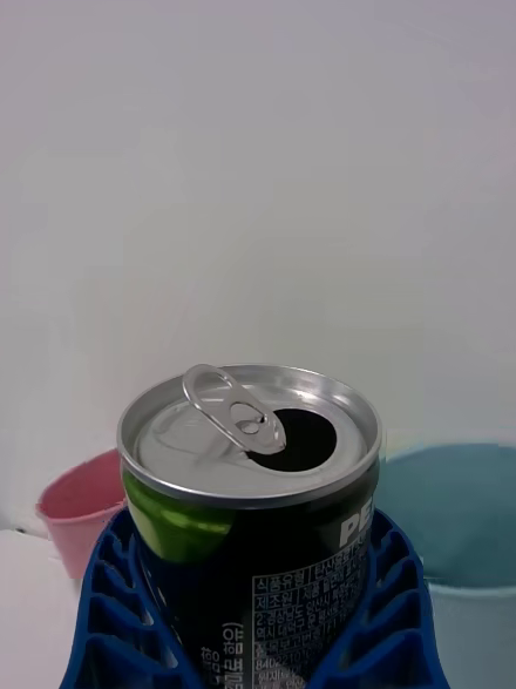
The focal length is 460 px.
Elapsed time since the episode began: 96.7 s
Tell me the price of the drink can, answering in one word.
Unknown
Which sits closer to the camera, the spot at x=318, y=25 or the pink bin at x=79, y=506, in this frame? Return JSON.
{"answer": "spot at x=318, y=25"}
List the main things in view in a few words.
Drink can, blue gripper fingers, pink bin, light blue bin.
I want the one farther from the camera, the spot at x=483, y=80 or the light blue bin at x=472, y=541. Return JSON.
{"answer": "light blue bin at x=472, y=541"}
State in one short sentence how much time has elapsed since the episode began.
96.7 s have elapsed since the episode began.
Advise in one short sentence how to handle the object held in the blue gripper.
Keep the opened can upright and grip it gently so it doesn't spill or get crushed.
